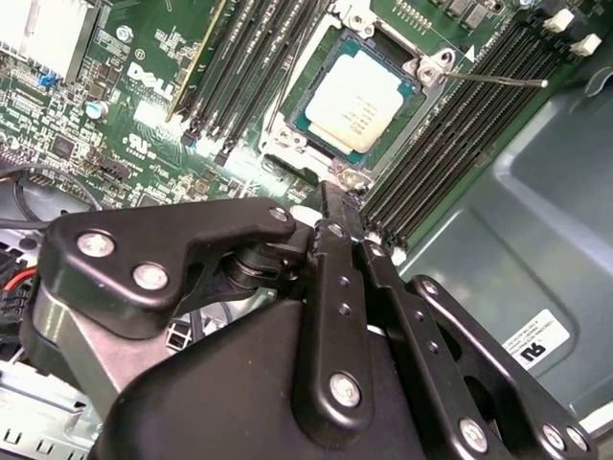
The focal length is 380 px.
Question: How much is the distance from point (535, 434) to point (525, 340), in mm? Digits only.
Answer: 85

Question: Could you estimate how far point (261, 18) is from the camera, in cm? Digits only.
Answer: 19.0

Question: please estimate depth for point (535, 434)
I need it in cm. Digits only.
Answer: 7.9

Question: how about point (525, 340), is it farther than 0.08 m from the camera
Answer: Yes.

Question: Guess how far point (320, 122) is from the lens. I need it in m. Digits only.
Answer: 0.209

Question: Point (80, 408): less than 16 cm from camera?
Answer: No.

